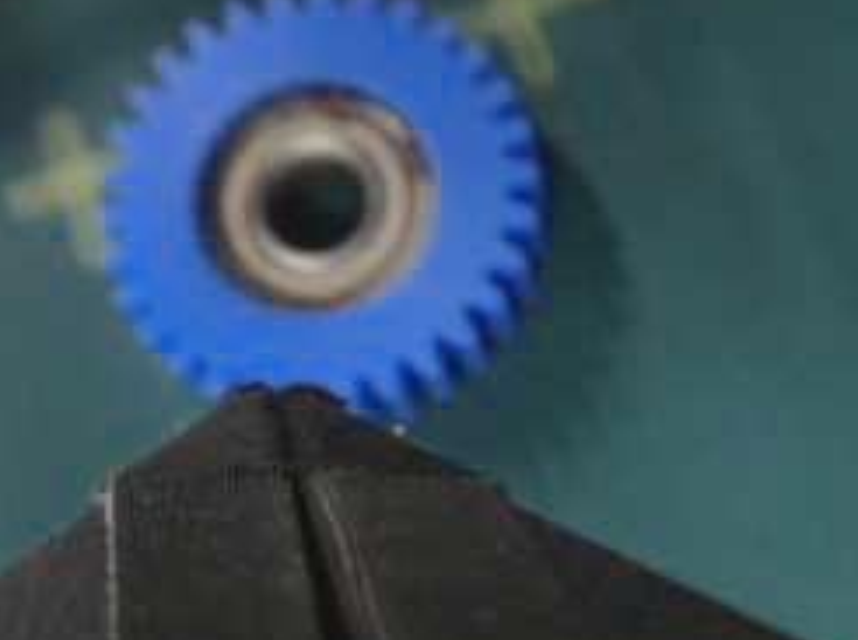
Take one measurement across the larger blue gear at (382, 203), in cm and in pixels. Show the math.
True span: about 6.1 cm
Opposite edges: (112, 167), (543, 225)
Span in the image = sqrt((543 - 112)^2 + (225 - 167)^2) = 435 px
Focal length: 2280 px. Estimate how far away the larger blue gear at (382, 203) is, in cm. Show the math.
Distance = focal length * true span / span in the image = 2280 * 6.1 / 435 = 32.0 cm
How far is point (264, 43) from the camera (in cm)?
31.9
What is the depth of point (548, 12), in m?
0.330
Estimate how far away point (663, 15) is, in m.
0.326
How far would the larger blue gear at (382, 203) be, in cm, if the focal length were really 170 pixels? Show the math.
Distance = focal length * true span / span in the image = 170 * 6.1 / 435 = 2.4 cm
